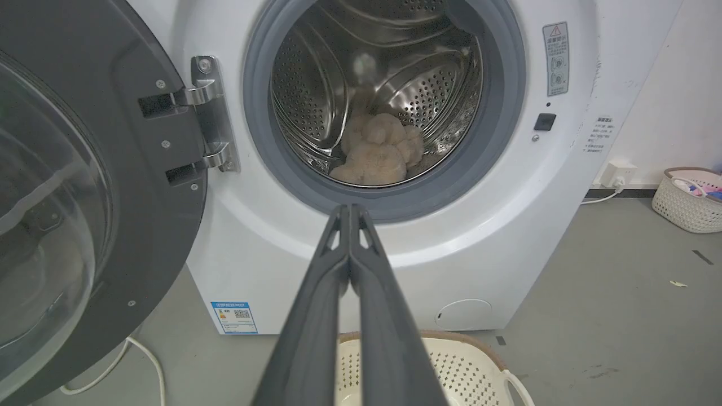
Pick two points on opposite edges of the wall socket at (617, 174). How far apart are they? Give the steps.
True span: about 9.9 cm
Edges: (612, 187), (623, 161)
Span in the image = sqrt((623 - 612)^2 + (187 - 161)^2) = 28 px
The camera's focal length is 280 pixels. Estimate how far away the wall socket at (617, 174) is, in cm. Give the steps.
Depth = focal length * true span / span in the image = 280 * 9.9 / 28 = 99.0 cm
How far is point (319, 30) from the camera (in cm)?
60.3
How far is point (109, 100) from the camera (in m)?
0.23
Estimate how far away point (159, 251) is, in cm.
31.1
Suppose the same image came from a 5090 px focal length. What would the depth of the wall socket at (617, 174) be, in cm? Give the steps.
Depth = focal length * true span / span in the image = 5090 * 9.9 / 28 = 1799.7 cm
